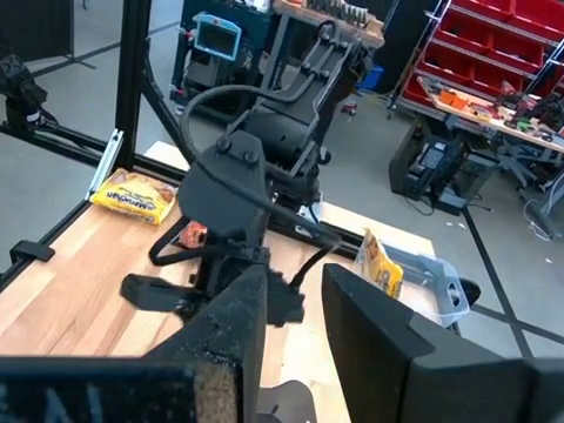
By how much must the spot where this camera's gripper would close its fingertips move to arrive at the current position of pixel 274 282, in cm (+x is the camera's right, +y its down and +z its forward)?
(-1.0, 4.0, 20.7)

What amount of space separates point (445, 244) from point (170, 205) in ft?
7.762

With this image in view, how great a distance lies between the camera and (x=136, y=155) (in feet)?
2.696

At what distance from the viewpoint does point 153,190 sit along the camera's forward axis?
2.426ft

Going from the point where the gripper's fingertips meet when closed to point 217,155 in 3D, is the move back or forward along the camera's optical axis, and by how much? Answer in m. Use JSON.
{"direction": "forward", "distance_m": 0.168}

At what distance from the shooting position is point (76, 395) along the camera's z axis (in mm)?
34

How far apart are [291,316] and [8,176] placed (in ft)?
6.614

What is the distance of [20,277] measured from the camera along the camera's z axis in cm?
53.2

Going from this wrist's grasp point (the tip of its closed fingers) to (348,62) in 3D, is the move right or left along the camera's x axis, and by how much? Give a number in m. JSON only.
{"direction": "right", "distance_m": 0.080}

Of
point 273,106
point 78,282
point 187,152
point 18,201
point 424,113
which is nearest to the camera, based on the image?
point 273,106

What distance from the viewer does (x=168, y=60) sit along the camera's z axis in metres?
3.523

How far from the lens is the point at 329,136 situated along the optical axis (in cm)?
352.6

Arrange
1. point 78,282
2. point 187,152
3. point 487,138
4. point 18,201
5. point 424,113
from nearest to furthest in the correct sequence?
point 78,282 → point 187,152 → point 18,201 → point 487,138 → point 424,113

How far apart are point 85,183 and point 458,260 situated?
2.354 metres

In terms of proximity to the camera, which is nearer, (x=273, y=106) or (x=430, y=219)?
(x=273, y=106)

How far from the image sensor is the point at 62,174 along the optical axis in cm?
194.8

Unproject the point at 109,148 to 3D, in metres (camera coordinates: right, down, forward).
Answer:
(-0.341, -0.124, 0.725)

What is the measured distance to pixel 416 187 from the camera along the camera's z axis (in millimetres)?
3021

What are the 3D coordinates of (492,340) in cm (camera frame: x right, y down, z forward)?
(111.3, 68.2, 206.8)

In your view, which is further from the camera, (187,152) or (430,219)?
(430,219)

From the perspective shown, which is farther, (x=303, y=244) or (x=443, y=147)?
(x=443, y=147)

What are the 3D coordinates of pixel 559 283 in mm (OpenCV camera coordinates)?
(1931, 504, 2754)

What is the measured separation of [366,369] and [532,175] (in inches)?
180.76

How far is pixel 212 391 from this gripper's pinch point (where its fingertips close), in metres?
0.070

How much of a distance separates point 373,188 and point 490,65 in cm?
223.7

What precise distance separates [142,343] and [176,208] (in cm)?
31.6

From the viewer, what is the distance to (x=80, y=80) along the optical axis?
109.88 inches
